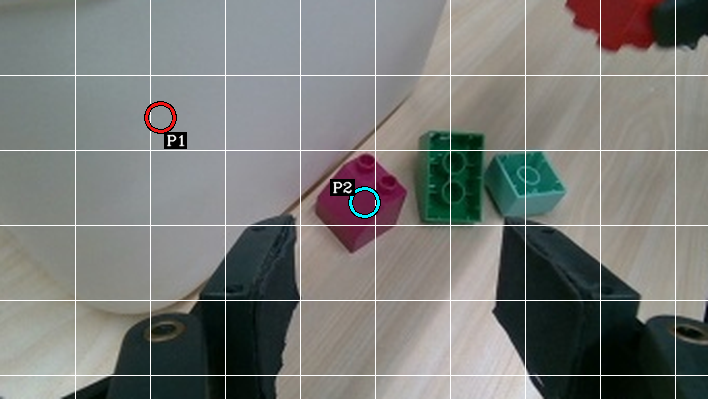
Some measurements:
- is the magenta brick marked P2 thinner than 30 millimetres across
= No.
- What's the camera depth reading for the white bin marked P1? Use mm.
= 119
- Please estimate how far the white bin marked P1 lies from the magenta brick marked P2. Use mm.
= 115
